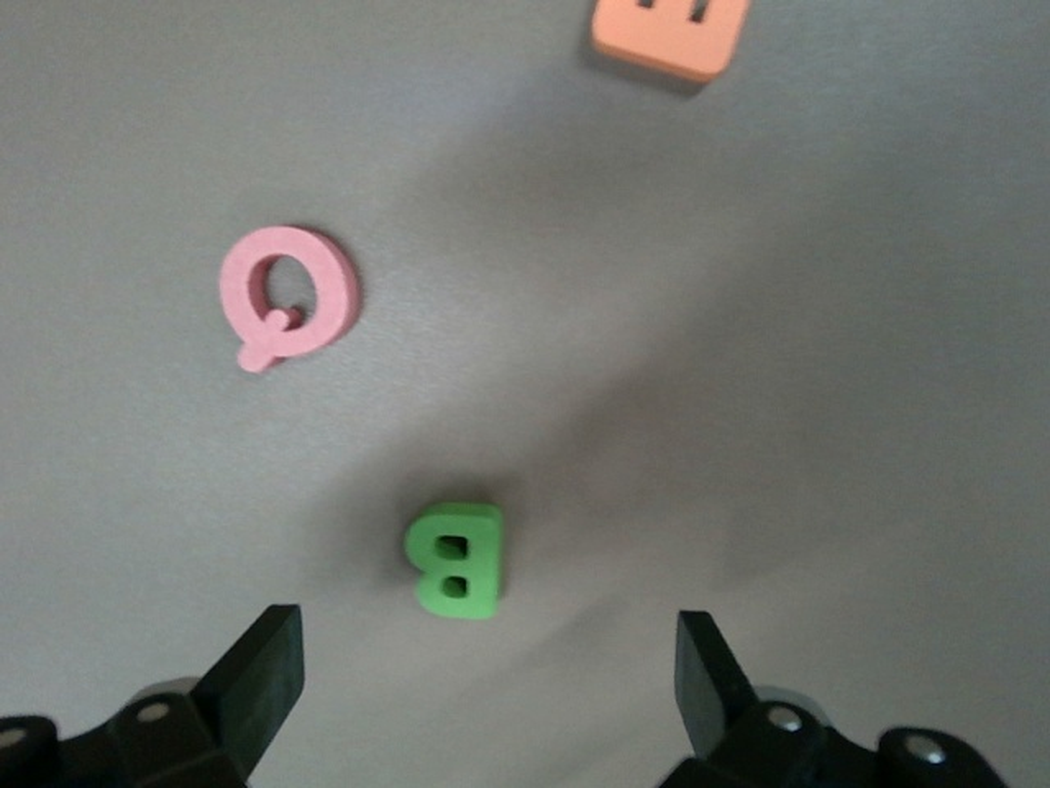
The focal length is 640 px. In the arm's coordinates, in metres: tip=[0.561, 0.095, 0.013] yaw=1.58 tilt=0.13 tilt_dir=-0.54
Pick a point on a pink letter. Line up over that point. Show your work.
Pink letter: pixel (271, 332)
Spot straight below the gripper: (495, 618)
Gap right in the image ≈ -0.053 m
Gap up in the image ≈ 0.079 m
Image right, in the arm's axes = (cos(yaw), sin(yaw)) = (cos(1.58), sin(1.58)) = (-0.009, 1.000)
Image up, in the arm's axes = (-sin(yaw), cos(yaw)) = (-1.000, -0.009)
Move = gap right · image right + gap up · image up = -0.053 · (-0.009, 1.000) + 0.079 · (-1.000, -0.009) = (-0.079, -0.054) m
Goal = tip + move = (0.561, 0.095) + (-0.079, -0.054) = (0.482, 0.041) m
Distance to move = √((-0.079)² + (-0.054)²) = 0.096 m
Already lined up (within 0.02 m)? 0.096 ≥ 0.02, so no
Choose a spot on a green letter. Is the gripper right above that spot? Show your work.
Green letter: pixel (453, 542)
Spot straight below the gripper: (495, 618)
Gap right in the image ≈ -0.012 m
Gap up in the image ≈ 0.019 m
Image right, in the arm's axes = (cos(yaw), sin(yaw)) = (cos(1.58), sin(1.58)) = (-0.009, 1.000)
Image up, in the arm's axes = (-sin(yaw), cos(yaw)) = (-1.000, -0.009)
Move = gap right · image right + gap up · image up = -0.012 · (-0.009, 1.000) + 0.019 · (-1.000, -0.009) = (-0.019, -0.012) m
Goal = tip + move = (0.561, 0.095) + (-0.019, -0.012) = (0.542, 0.083) m
Distance to move = √((-0.019)² + (-0.012)²) = 0.022 m
Lined up (within 0.02 m)? 0.022 ≥ 0.02, so no
